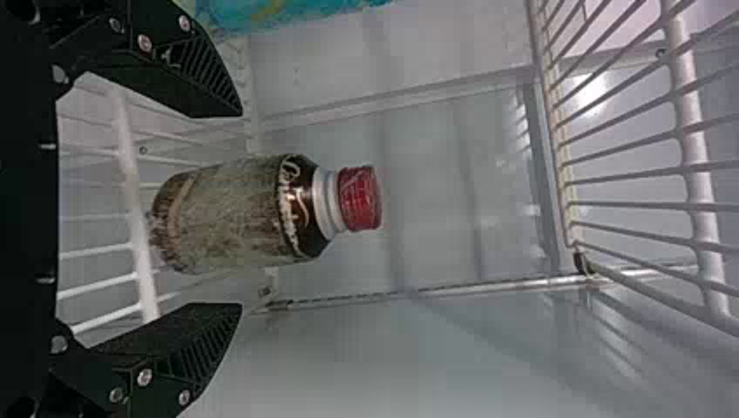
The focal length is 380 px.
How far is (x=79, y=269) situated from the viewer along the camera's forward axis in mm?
418

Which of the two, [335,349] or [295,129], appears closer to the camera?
[335,349]

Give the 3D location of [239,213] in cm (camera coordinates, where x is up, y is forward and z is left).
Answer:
(-0.3, 20.4, 7.3)

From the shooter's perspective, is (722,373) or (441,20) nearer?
(722,373)

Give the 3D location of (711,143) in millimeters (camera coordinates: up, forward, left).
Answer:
(56, 330, -296)

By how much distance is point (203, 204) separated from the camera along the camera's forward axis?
210 millimetres

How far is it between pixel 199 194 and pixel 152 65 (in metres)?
0.10

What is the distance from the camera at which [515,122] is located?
0.36 m

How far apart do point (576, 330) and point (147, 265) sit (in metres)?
0.24

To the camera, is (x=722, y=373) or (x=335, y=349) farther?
(x=335, y=349)

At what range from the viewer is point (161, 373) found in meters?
0.11

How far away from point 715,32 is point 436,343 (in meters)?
0.19

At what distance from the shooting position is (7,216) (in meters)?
0.07

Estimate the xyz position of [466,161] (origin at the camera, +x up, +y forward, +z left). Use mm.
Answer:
(45, 364, -87)

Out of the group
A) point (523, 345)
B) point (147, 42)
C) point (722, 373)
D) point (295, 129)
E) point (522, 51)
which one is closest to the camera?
point (147, 42)

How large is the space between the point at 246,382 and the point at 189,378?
8.0cm

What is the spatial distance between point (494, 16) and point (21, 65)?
35.2 cm

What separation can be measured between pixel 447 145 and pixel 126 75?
285mm

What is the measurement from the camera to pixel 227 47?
1.187 ft

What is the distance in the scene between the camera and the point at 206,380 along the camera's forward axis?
0.14 metres

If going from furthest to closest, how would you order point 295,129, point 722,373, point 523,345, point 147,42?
point 295,129 > point 523,345 > point 722,373 > point 147,42

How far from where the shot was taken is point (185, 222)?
0.21 metres

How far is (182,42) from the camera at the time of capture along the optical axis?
0.13m
